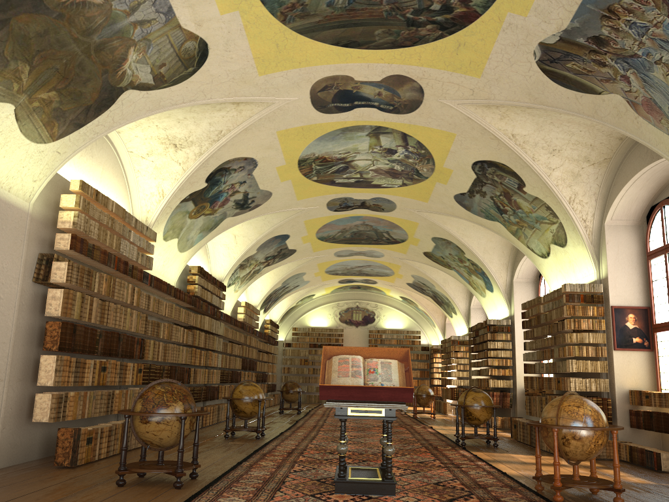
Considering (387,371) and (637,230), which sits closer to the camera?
(387,371)

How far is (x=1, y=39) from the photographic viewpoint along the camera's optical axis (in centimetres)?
735

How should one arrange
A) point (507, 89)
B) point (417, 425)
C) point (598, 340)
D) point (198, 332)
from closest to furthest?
point (507, 89) → point (598, 340) → point (198, 332) → point (417, 425)

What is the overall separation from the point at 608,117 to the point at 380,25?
4285mm

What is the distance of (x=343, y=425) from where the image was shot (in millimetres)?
7852

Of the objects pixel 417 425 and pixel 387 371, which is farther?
pixel 417 425

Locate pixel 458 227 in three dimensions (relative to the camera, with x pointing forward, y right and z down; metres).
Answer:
(20.35, 4.35, -1.22)

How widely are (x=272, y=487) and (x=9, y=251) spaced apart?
5371mm

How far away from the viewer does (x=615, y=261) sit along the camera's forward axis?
1336 centimetres

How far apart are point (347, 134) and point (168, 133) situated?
4291 millimetres

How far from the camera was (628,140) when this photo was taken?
39.7ft

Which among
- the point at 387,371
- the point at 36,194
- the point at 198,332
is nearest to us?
the point at 387,371

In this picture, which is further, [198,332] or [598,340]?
[198,332]

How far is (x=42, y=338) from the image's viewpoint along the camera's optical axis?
1011 cm

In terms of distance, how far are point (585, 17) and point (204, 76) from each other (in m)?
6.40

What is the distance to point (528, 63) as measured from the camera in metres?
10.1

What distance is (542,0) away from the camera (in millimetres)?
8543

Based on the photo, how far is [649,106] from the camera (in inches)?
363

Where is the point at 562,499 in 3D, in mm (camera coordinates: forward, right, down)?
(7577, 2987, 3091)

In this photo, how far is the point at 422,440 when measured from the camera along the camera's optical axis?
15.2m

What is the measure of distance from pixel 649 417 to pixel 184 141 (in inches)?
453

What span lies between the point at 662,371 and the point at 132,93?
12.1 m

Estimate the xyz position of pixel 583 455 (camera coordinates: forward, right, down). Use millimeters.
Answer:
(7800, 3347, 2593)
